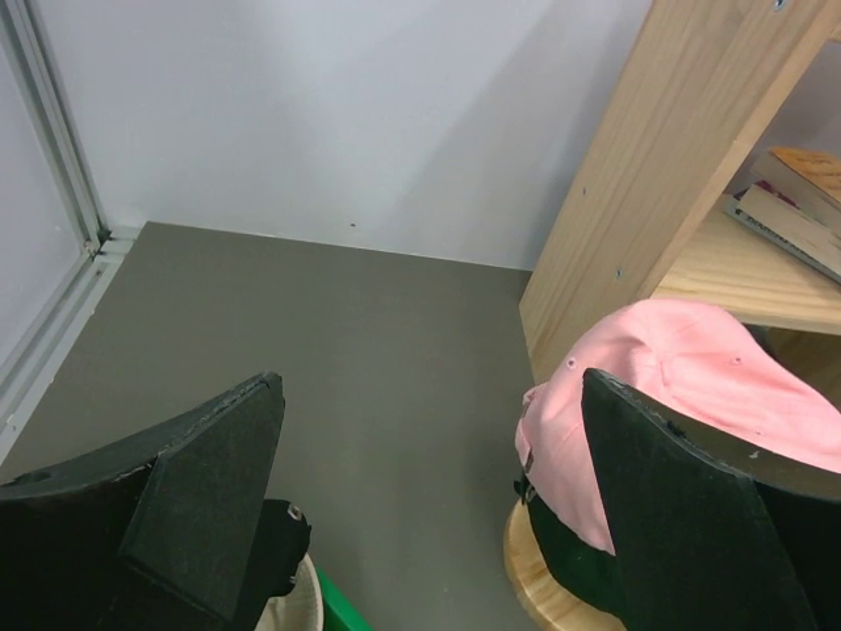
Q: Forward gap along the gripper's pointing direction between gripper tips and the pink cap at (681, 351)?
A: 0.095 metres
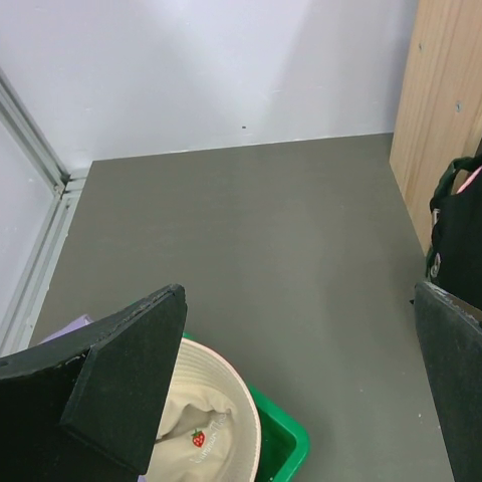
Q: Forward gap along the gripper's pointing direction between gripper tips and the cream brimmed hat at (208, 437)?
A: 0.017 metres
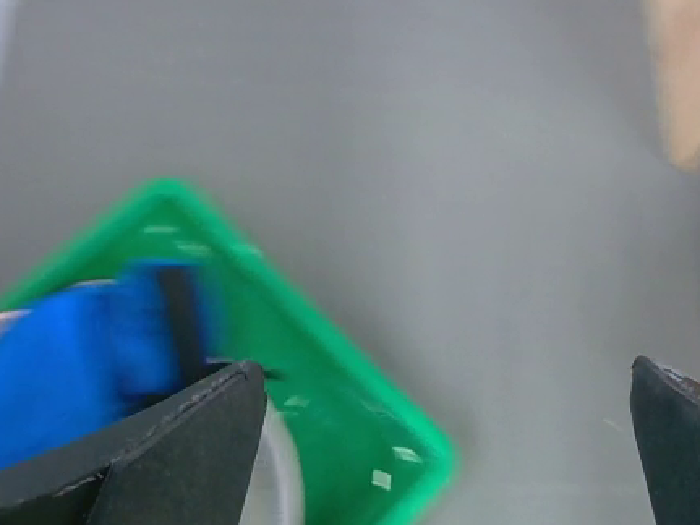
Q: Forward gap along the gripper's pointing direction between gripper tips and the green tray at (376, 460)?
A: 0.089 metres
